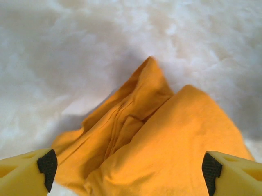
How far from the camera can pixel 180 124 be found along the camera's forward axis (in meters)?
0.167

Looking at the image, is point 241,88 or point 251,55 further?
point 251,55

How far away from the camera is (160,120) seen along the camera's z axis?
171mm

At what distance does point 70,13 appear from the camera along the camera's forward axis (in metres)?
0.208

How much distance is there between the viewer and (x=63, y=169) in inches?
6.45

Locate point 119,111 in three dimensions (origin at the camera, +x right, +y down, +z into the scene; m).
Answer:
(-0.010, 0.015, 0.189)

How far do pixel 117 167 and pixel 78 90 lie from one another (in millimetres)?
101

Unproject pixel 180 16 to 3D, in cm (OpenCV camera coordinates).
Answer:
(8.8, -13.9, 26.7)

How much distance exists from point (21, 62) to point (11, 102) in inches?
1.88

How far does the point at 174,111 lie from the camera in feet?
0.559

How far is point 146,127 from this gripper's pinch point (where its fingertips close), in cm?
8.1

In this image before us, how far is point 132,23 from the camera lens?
0.235 m

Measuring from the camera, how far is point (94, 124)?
0.188m

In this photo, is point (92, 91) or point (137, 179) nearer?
point (137, 179)

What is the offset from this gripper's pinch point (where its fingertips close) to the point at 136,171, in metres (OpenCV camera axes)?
(0.007, 0.038, 0.066)

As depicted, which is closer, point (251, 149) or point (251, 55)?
point (251, 149)

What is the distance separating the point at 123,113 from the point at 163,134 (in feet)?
0.173

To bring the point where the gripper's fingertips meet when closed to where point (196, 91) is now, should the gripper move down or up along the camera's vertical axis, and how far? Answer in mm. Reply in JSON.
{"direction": "up", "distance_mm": 43}

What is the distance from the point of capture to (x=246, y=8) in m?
0.325

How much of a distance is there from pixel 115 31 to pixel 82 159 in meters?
0.171

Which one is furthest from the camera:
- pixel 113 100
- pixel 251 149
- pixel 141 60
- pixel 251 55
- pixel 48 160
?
pixel 251 55

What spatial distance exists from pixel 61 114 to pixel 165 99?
0.126 m

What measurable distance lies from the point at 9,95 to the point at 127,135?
0.138 meters

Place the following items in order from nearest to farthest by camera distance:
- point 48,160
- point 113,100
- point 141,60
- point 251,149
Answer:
point 48,160 → point 113,100 → point 141,60 → point 251,149

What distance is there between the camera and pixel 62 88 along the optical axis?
0.630ft

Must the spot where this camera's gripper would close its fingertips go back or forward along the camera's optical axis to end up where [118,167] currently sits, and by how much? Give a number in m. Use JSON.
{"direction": "forward", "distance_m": 0.061}

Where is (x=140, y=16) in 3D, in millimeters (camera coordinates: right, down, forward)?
(18, -126, 241)
